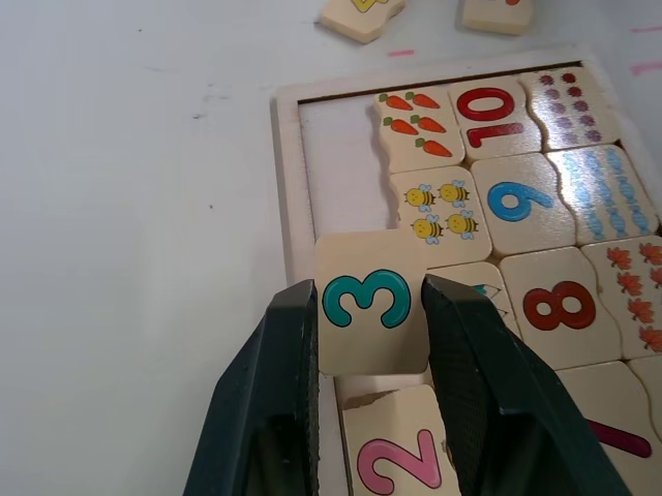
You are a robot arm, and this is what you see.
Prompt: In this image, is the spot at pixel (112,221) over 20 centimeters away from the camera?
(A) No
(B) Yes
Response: A

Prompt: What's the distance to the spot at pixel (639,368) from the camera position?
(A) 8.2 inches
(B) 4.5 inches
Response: B

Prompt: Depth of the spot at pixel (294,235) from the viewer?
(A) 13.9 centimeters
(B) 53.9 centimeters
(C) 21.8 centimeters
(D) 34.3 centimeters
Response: A

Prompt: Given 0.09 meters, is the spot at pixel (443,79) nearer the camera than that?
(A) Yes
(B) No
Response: B

